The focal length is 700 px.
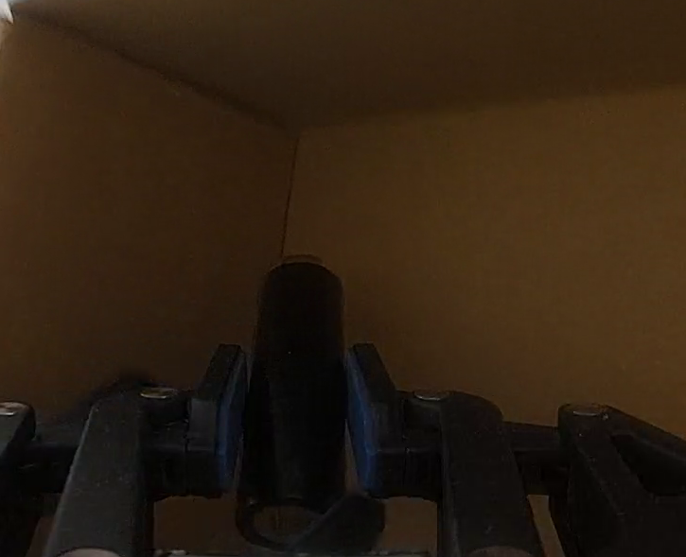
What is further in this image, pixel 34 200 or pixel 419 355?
pixel 419 355

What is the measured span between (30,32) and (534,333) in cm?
16.2

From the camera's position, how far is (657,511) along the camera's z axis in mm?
66

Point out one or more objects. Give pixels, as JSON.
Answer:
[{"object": "black cylinder", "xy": [299, 382]}]

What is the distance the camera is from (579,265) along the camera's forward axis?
0.610 ft

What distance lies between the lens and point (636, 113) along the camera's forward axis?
0.589 feet

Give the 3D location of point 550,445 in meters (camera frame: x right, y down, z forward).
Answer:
(0.028, 0.023, 0.092)

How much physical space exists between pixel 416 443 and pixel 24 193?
0.135 meters

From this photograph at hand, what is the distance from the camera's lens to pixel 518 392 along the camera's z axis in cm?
19.2

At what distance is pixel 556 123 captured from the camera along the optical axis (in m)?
0.194

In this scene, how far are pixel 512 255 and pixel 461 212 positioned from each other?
0.022 m

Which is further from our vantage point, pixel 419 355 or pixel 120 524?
pixel 419 355

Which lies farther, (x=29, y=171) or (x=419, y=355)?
(x=419, y=355)

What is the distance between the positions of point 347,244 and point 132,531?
17.3cm

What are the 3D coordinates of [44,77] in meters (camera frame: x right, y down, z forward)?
(-0.082, -0.054, 0.177)

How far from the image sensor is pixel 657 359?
0.171 m

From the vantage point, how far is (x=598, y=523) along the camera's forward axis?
72 millimetres

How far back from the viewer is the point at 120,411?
91mm
